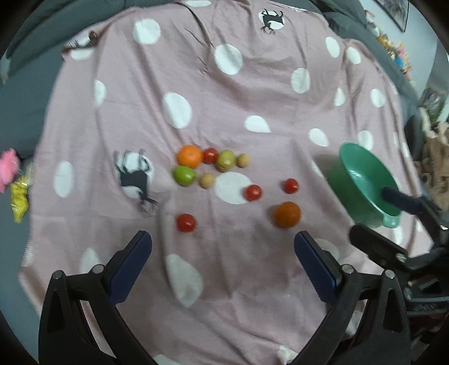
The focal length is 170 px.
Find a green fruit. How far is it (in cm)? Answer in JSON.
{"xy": [184, 175], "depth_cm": 27.8}
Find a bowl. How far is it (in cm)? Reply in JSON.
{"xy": [359, 176], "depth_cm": 34.5}
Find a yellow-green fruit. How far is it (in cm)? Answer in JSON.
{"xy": [244, 159], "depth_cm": 32.5}
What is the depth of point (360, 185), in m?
0.334
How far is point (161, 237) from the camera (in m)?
0.203
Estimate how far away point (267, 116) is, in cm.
40.4
